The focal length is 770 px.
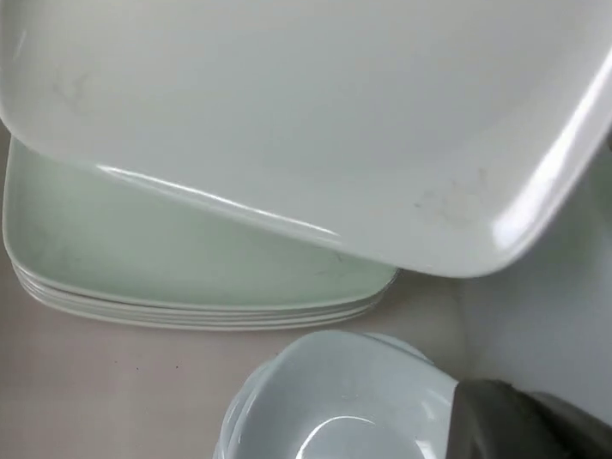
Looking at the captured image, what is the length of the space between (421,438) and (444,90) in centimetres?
18.7

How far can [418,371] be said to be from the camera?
1.288 ft

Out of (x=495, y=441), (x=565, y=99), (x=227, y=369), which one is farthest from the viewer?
(x=227, y=369)

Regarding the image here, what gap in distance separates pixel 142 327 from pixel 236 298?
0.232 ft

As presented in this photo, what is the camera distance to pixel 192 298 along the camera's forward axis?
1.426 feet

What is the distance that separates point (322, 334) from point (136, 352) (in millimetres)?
135

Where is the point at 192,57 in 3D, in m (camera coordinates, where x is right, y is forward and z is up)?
(-0.043, 0.292, 0.065)

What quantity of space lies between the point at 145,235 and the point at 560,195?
25.8 centimetres

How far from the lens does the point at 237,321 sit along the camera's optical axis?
0.447 metres

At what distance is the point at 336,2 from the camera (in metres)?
0.281

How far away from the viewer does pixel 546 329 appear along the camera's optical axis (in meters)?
0.429

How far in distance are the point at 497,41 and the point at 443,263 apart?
0.264 feet

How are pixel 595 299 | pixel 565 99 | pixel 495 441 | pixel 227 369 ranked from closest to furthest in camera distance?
pixel 495 441
pixel 565 99
pixel 595 299
pixel 227 369

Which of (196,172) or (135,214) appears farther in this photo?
(135,214)

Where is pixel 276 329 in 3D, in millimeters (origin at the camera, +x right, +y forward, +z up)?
(-18, 481, -62)

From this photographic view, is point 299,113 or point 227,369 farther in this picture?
point 227,369

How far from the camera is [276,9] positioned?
0.284 meters

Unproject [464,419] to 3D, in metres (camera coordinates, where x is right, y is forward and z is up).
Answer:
(0.021, 0.105, -0.025)

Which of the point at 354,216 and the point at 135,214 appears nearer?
the point at 354,216

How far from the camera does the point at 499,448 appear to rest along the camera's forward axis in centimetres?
9.2

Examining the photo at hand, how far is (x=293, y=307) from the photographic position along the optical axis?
0.437 metres

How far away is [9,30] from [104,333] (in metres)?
0.223

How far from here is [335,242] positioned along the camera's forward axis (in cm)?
29.8
